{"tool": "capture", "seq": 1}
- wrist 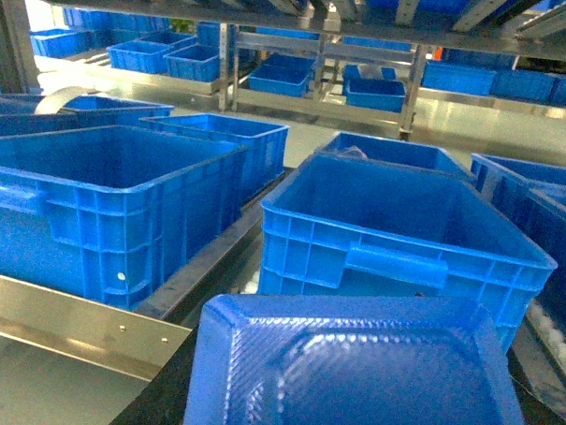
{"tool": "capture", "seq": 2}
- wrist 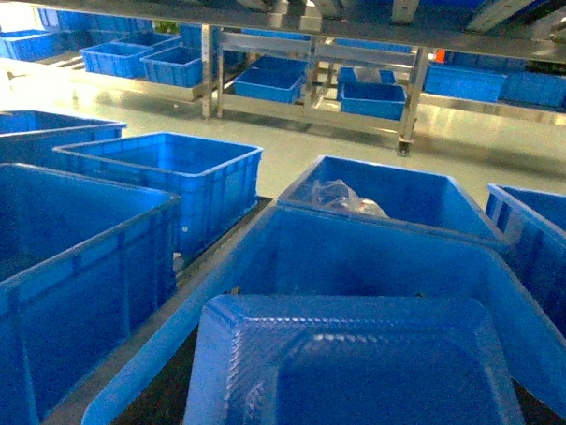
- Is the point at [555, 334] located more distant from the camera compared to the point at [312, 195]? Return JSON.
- {"result": false}
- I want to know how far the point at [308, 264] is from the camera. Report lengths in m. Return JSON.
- {"result_m": 0.586}
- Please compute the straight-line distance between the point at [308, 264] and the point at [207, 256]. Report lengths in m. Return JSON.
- {"result_m": 0.266}
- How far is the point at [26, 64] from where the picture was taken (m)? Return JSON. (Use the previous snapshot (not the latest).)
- {"result_m": 1.249}
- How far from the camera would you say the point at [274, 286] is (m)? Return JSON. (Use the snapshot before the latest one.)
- {"result_m": 0.451}
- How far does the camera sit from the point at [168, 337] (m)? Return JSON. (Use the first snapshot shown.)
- {"result_m": 0.434}
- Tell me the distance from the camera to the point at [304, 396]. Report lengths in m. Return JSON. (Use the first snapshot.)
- {"result_m": 0.068}
